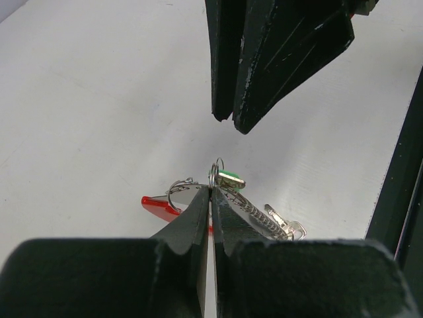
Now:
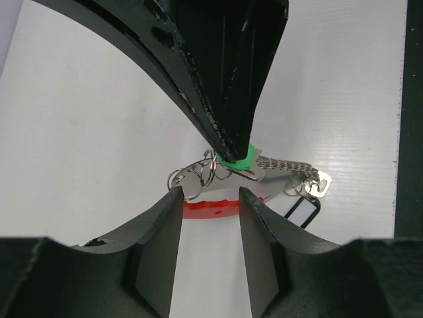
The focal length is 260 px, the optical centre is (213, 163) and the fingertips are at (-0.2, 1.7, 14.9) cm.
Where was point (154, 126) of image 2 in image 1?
[160, 123]
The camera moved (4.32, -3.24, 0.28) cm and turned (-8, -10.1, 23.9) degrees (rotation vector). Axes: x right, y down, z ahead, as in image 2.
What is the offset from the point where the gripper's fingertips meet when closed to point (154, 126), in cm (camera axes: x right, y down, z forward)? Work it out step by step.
In image 1: (160, 123)
Lens distortion: small
Corrected for the turn = (160, 123) rotated by (8, 10.1, -23.9) degrees = (186, 103)
Shift in x = 186 − 154 = 32 px
Pixels from centre = 186 − 213 = -27 px
Depth = (focal length × move right − pixels from centre × move ahead) / shift = (260 × 4.32 − (-27) × 0.28) / 32 = (1123.2 − (-7.56)) / 32 = 1130.76 / 32 = 35.3 cm
Right of the camera = (x − centre x) × depth / focal length = (154 − 213) × 35.3 / 260 = -8.0 cm
Down from the camera = (y − centre y) × depth / focal length = (126 − 163) × 35.3 / 260 = -5.0 cm
Offset = (right, down, depth) − fingertips = (-8.0, -5.0, 35.3) − (-0.2, 1.7, 14.9) = (-7.8, -6.7, 20.4) cm
If I closed now, would that point be between the fingertips? no
